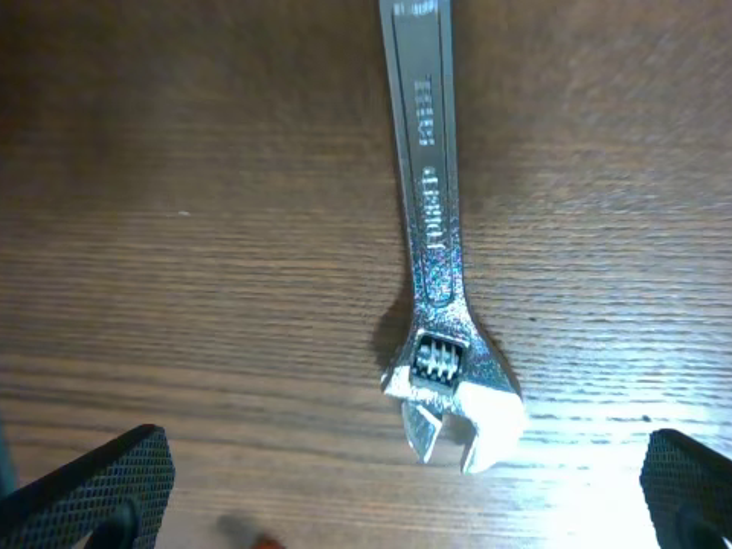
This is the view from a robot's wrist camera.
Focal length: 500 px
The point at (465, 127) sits 13cm from the camera.
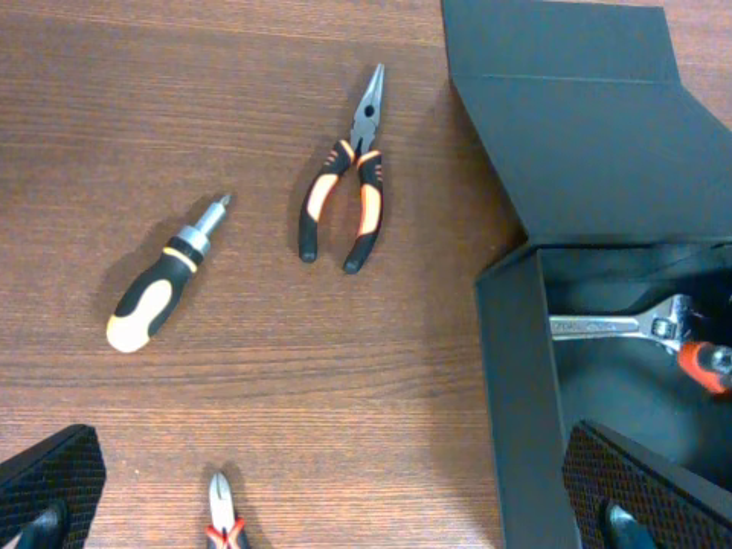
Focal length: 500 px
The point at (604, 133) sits 36cm from the camera.
